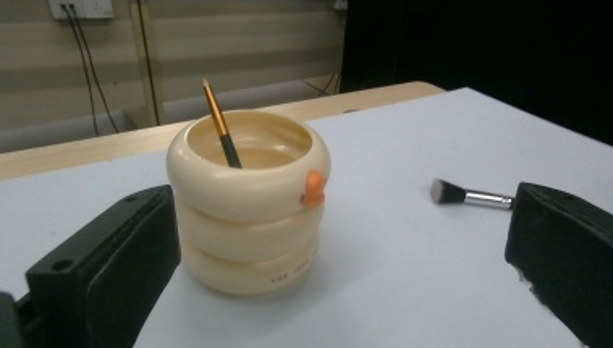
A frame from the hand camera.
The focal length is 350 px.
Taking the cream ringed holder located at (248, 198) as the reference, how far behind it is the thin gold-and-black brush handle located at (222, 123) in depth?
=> 4.9 centimetres.
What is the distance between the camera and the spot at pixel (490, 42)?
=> 113.0 centimetres.
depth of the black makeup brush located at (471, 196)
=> 34.5 centimetres.
